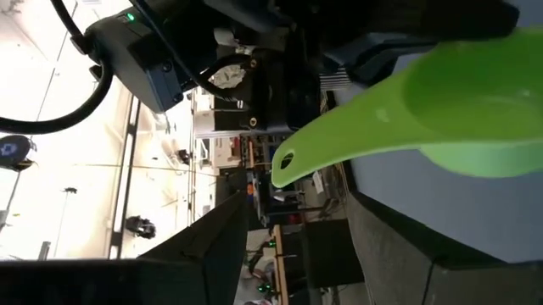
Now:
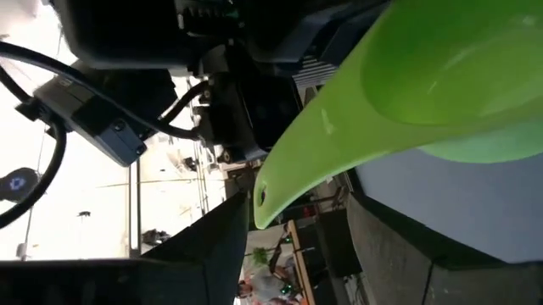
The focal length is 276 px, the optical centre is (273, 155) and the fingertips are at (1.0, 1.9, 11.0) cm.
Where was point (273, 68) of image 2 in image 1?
[319, 63]
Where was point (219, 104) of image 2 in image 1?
[262, 75]
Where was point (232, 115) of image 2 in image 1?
[269, 89]
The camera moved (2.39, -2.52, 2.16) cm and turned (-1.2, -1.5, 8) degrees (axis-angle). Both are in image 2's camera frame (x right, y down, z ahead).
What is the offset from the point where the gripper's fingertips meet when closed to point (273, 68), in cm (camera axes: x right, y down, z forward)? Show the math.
Same point in image 1: (319, 63)
Lens distortion: small
Without the rotation = (319, 63) rotated by (1.2, 1.5, -8) degrees = (313, 50)
Disparity in x = 313 - 273 = 40 px
Pixels from centre = 313 - 273 = 40 px
Depth = (focal length * move right - pixels from centre * move ahead) / disparity = (276 * 2.39 - 40 * 2.16) / 40 = (659.64 - 86.4) / 40 = 573.24 / 40 = 14.3 cm
Right of the camera = (x - centre x) * depth / focal length = (273 - 273) * 14.3 / 276 = 0.0 cm
Down from the camera = (y - centre y) * depth / focal length = (68 - 155) * 14.3 / 276 = -4.5 cm
From the fingertips = (right, down, depth) - fingertips = (0.0, -4.5, 14.3) - (1.0, 1.9, 11.0) = (-1.0, -6.4, 3.3) cm
If I closed now, would that point be between the fingertips? no
